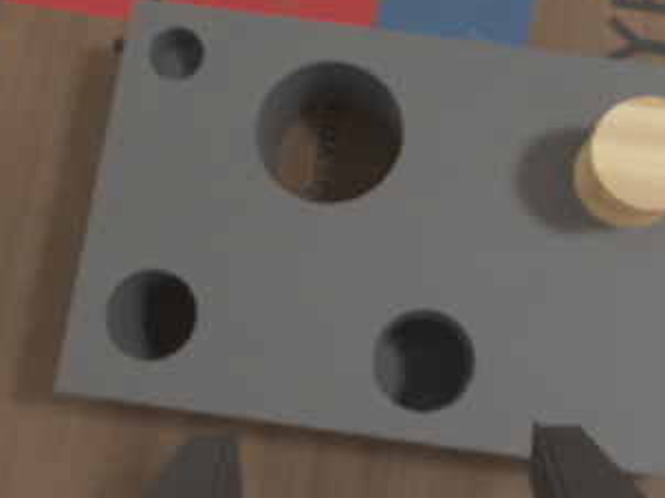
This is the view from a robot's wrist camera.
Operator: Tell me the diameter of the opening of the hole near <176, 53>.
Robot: 0.5 in
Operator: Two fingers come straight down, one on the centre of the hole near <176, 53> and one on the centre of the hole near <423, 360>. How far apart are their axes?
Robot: 3.3 in
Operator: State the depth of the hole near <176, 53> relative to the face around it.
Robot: 0.3 in
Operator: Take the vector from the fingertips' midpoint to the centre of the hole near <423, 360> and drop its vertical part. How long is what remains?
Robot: 0.6 in
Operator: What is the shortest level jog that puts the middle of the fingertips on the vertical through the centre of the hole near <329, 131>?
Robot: 2.5 in
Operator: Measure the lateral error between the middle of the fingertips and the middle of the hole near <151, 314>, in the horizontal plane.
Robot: 2.1 in
